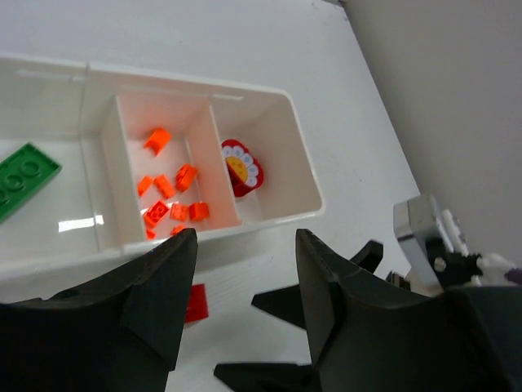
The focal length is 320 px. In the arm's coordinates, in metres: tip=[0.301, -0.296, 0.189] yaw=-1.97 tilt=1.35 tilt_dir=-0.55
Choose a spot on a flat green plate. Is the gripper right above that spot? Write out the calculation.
Flat green plate: pixel (24, 178)
Where the gripper would land: (146, 287)
Gap right in the image ≈ -0.111 m
Gap up in the image ≈ 0.075 m
Image right, in the arm's axes = (cos(yaw), sin(yaw)) = (cos(-1.97), sin(-1.97)) = (-0.389, -0.921)
Image up, in the arm's axes = (-sin(yaw), cos(yaw)) = (0.921, -0.389)
Move = gap right × image right + gap up × image up = -0.111 × (-0.389, -0.921) + 0.075 × (0.921, -0.389) = (0.112, 0.073) m
Target = tip + move = (0.301, -0.296) + (0.112, 0.073) = (0.413, -0.223) m
Distance to move = √(0.112² + 0.073²) = 0.134 m
Lined up (within 0.02 m)? 0.134 ≥ 0.02, so no
